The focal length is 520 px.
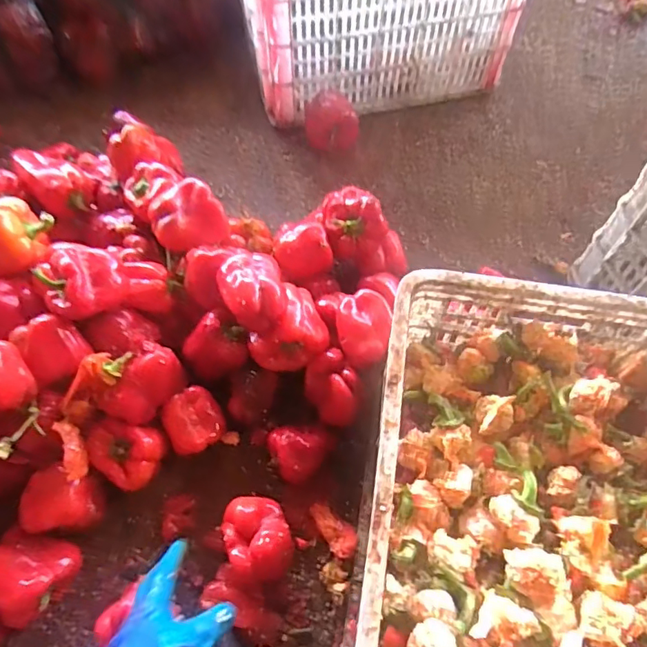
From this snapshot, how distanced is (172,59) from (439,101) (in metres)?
0.575

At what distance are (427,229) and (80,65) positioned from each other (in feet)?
2.753

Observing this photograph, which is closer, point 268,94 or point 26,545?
point 26,545

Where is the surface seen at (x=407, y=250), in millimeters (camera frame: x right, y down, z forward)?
(149, -130, 923)

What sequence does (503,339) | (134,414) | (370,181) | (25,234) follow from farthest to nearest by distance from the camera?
(370,181), (25,234), (134,414), (503,339)

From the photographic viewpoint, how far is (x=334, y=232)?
2.620 ft

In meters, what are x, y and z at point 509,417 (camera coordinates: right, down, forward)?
(0.196, 0.099, 0.552)

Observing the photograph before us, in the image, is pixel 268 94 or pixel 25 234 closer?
pixel 25 234

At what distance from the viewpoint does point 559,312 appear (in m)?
0.573

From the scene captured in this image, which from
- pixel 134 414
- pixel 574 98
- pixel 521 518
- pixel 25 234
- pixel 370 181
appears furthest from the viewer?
pixel 574 98

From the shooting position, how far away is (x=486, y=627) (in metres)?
0.426

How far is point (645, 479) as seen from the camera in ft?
1.746

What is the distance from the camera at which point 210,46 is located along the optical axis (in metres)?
1.105

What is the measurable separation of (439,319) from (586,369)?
0.586 feet

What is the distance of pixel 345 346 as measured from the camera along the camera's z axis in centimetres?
70.8

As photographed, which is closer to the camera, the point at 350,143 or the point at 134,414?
the point at 134,414

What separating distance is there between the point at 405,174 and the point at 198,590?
0.780m

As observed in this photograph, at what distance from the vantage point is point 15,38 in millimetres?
1058

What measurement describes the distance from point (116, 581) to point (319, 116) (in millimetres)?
837

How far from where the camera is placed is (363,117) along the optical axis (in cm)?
108.0

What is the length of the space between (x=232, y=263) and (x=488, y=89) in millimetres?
749

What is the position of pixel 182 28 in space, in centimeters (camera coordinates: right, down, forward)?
(-29.9, -62.4, 110.7)

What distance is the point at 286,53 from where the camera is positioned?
92.9 centimetres
